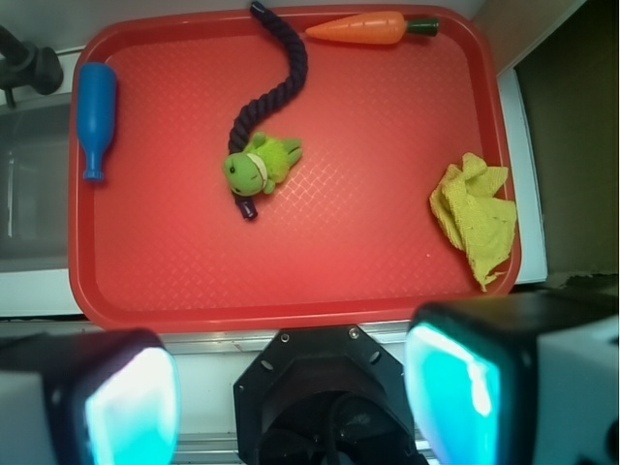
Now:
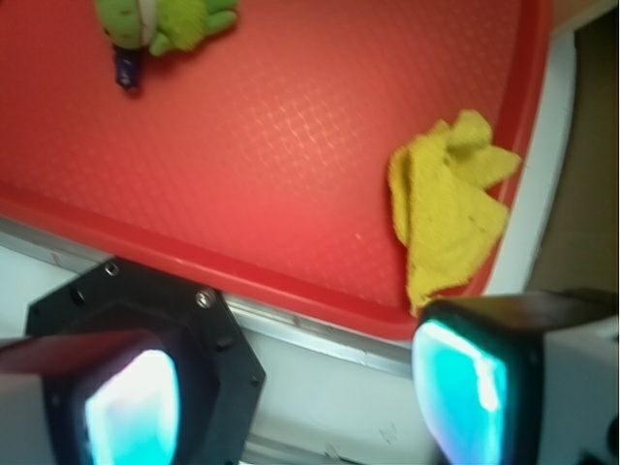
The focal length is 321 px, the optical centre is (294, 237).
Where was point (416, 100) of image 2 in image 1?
[427, 156]
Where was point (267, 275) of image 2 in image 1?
[383, 303]
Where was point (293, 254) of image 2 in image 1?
[392, 283]
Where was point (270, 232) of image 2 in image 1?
[372, 274]
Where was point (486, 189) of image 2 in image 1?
[494, 194]
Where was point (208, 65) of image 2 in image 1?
[294, 185]
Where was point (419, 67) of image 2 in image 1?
[421, 135]
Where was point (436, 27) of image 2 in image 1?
[421, 105]
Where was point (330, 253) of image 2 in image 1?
[415, 273]
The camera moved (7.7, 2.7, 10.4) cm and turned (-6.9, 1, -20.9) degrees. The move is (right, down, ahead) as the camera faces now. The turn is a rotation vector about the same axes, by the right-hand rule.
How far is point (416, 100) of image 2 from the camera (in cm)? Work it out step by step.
Same point in image 1: (427, 156)
Lens distortion: small
Corrected for the turn = (427, 156) rotated by (6.9, -1, 20.9) degrees = (452, 169)
Disparity in y = 169 − 100 = 69 px
Pixels from centre = 169 − 237 = -68 px
Depth = (focal length × move down − pixels from centre × move ahead) / disparity = (321 × 2.7 − (-68) × 10.4) / 69 = (866.7 − (-707.2)) / 69 = 1573.9 / 69 = 22.8 cm
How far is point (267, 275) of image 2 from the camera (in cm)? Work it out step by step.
Same point in image 1: (383, 303)
Lens distortion: small
Corrected for the turn = (383, 303) rotated by (6.9, -1, 20.9) degrees = (353, 290)
Disparity in x = 353 − 267 = 86 px
Pixels from centre = 353 − 294 = 59 px
Depth = (focal length × move right − pixels from centre × move ahead) / disparity = (321 × 7.7 − 59 × 10.4) / 86 = (2471.7 − 613.6) / 86 = 1858.1 / 86 = 21.6 cm
